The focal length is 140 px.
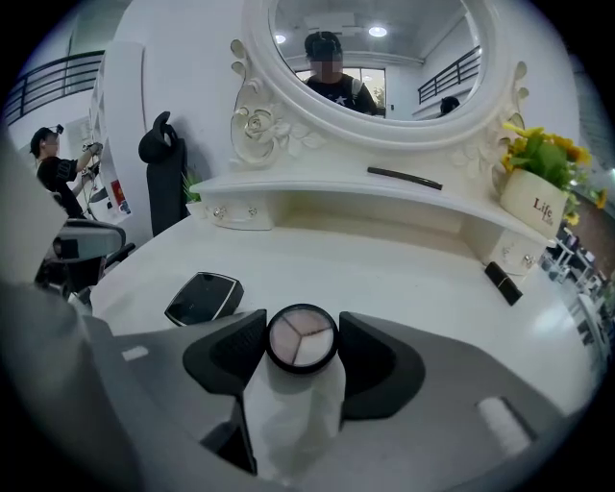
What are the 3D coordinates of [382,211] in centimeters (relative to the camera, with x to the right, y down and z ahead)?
(15.6, -6.2, 26.8)

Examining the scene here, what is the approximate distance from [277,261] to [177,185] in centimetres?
50.0

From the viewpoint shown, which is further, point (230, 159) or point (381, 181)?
point (230, 159)

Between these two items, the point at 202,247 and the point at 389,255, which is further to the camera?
the point at 202,247

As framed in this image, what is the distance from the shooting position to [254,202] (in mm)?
224

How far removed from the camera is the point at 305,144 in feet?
0.82

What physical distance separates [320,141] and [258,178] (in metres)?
0.14

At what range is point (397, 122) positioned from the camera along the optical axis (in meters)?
0.17

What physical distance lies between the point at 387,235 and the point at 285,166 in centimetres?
24.1

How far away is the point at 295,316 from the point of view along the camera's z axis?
95 millimetres

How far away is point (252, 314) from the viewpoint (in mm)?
85

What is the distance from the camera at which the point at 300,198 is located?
0.31 meters

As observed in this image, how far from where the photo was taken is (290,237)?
0.23 m

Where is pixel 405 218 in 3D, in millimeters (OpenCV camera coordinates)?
(202, -49, 259)

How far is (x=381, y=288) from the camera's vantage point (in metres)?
0.14

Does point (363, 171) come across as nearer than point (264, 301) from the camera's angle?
No

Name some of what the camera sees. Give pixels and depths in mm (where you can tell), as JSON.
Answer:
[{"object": "oval mirror", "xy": [375, 59]}, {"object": "white flower pot", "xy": [536, 204]}, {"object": "thin dark pencil", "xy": [404, 179], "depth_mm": 196}]

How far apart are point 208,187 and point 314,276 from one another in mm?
226
